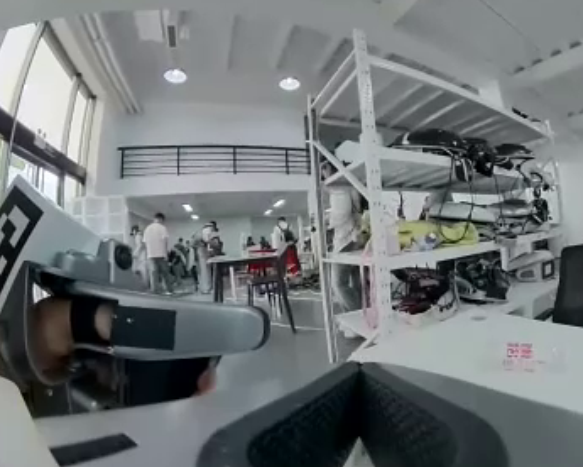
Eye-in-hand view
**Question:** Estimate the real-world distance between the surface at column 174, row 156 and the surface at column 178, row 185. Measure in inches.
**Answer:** ~32.1 inches

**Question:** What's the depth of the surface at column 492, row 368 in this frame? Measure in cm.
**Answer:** ~46.0 centimeters

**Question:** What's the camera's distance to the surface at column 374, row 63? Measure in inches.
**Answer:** ~36.9 inches

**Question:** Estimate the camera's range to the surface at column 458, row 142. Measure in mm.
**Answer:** ~1081 millimeters

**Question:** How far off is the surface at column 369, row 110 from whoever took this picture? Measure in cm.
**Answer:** ~91.1 centimeters

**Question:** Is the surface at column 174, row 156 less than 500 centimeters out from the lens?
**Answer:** No

